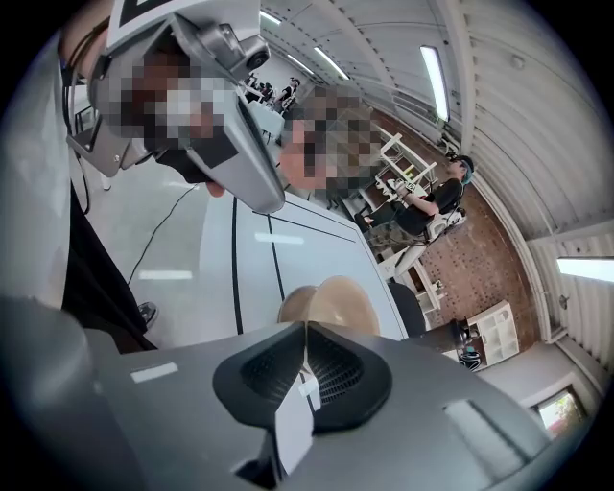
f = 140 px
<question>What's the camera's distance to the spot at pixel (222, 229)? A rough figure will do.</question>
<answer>Looks like 22 centimeters.</answer>
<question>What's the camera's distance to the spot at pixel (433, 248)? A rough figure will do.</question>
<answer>Looks like 229 centimeters.</answer>
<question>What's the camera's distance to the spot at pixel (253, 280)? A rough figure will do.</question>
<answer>Looks like 21 centimeters.</answer>
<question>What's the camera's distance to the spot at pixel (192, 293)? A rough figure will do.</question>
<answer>Looks like 15 centimeters.</answer>
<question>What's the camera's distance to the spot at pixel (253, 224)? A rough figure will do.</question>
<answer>Looks like 27 centimeters.</answer>
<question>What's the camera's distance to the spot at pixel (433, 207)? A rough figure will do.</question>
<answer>Looks like 88 centimeters.</answer>
